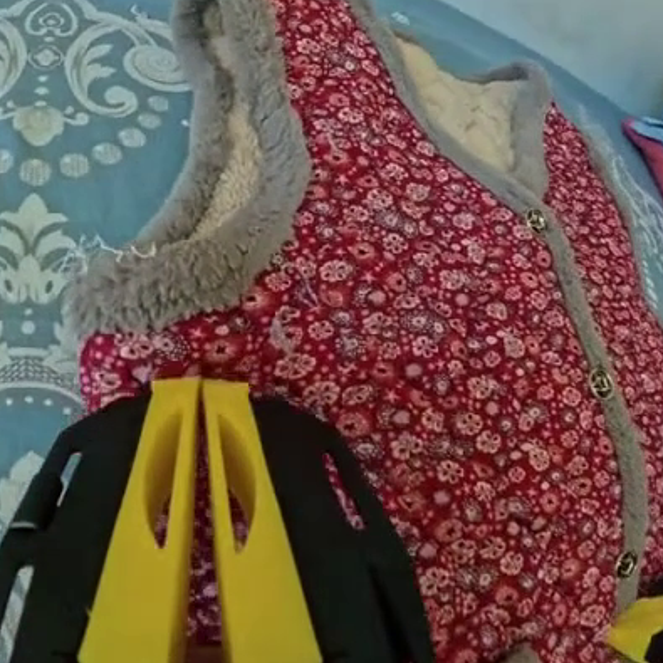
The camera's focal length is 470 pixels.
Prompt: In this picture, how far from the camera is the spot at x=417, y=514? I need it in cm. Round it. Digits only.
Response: 21

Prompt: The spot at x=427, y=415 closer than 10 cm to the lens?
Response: no

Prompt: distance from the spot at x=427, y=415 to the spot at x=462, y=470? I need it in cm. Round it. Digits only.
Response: 3

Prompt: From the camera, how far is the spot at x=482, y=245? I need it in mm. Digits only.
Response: 312

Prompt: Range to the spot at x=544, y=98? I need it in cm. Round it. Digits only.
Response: 46

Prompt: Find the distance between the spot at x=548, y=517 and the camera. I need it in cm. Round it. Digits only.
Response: 24

